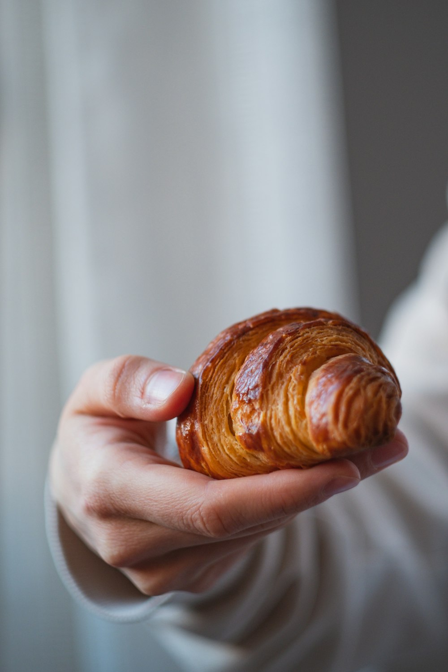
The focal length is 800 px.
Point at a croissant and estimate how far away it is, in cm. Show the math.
Location: (286, 394)
Edge pixels: (178, 424), (391, 368)
Apparent size = √((391 - 178)² + (424 - 368)²) = 220 px
Actual size ≈ 8.5 cm
Distance from the camera = focal length × actual size / apparent size = 800 × 8.5 / 220 = 30.9 cm
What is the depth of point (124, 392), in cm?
37.1
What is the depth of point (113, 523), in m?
0.378
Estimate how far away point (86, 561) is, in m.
0.436
